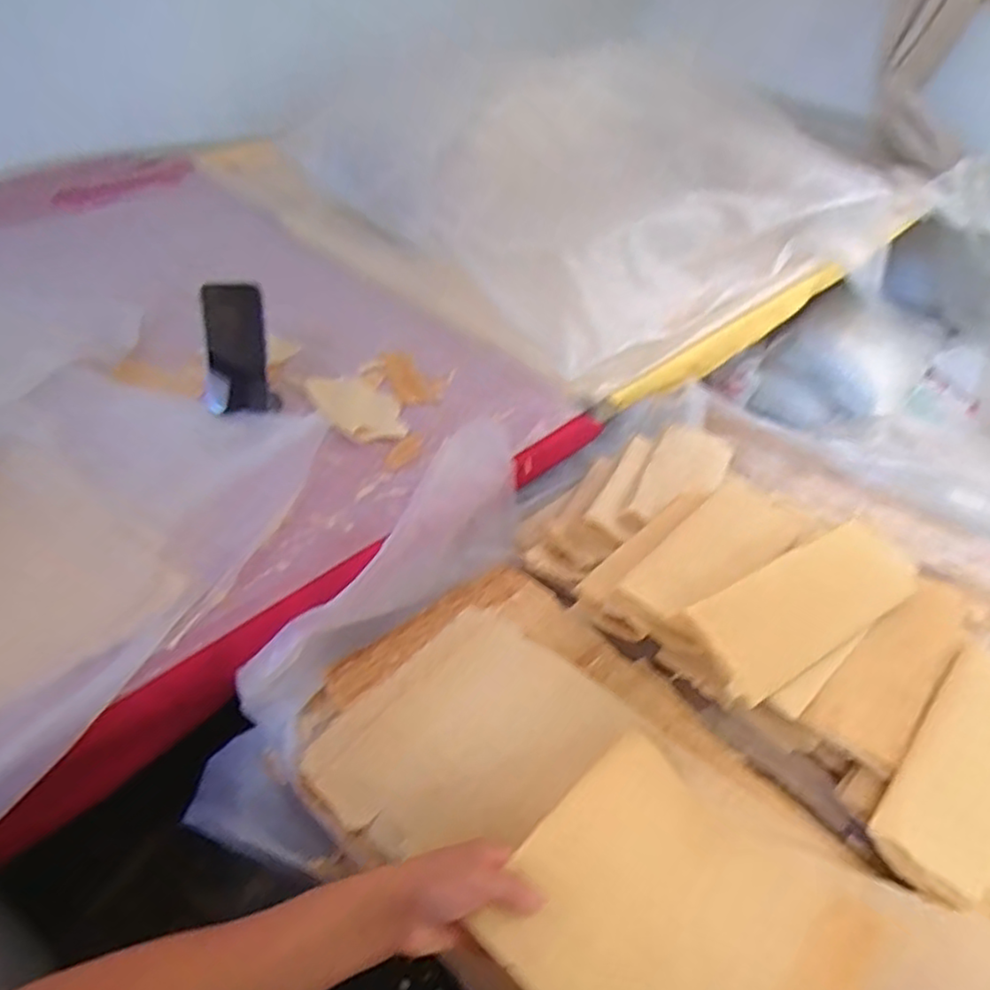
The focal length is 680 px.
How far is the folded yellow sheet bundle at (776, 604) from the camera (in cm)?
72.5
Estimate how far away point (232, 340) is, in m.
0.865
